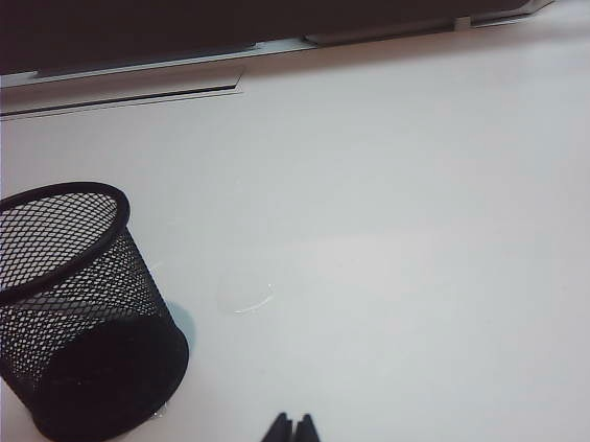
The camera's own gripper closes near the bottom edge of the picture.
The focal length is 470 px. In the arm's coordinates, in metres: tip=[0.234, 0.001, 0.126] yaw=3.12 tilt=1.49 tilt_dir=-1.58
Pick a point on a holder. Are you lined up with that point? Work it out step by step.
Holder: pixel (78, 315)
Where the gripper would land if lowered vertically: below the image
Error right in the image ~ -0.112 m
Error up in the image ~ 0.093 m
Image right, in the arm's axes = (cos(yaw), sin(yaw)) = (cos(3.12), sin(3.12)) = (-1.000, 0.022)
Image up, in the arm's axes = (-sin(yaw), cos(yaw)) = (-0.022, -1.000)
Move = error right * image right + error up * image up = -0.112 * (-1.000, 0.022) + 0.093 * (-0.022, -1.000) = (0.110, -0.095) m
New position = tip + move = (0.234, 0.001) + (0.110, -0.095) = (0.344, -0.094) m
Length of the move = sqrt(0.110**2 + (-0.095)**2) = 0.145 m
Lined up (within 0.02 m)? 0.145 >= 0.02, so no
